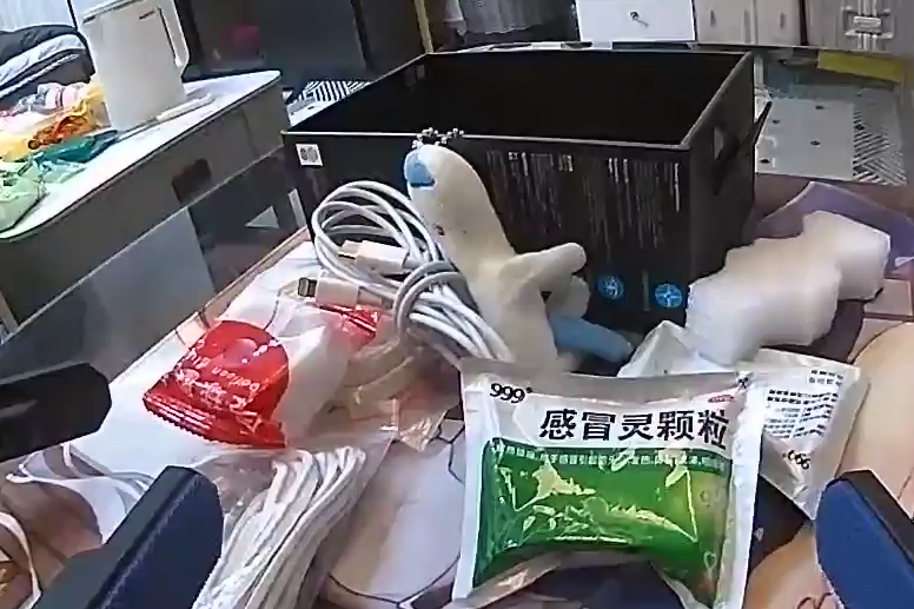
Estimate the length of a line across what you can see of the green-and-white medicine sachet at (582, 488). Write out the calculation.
True size ≈ 7.5 cm
Edge pixels: (463, 477), (752, 506)
Size in the image = sqrt((752 - 463)^2 + (506 - 477)^2) = 290 px
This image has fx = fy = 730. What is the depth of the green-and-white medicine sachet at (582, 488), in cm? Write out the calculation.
Depth = focal length * true size / size in the image = 730 * 7.5 / 290 = 18.9 cm
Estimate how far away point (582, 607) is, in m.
0.17
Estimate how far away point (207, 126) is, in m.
1.03
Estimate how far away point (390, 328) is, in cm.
23.4
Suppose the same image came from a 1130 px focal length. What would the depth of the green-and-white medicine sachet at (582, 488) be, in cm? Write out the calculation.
Depth = focal length * true size / size in the image = 1130 * 7.5 / 290 = 29.2 cm
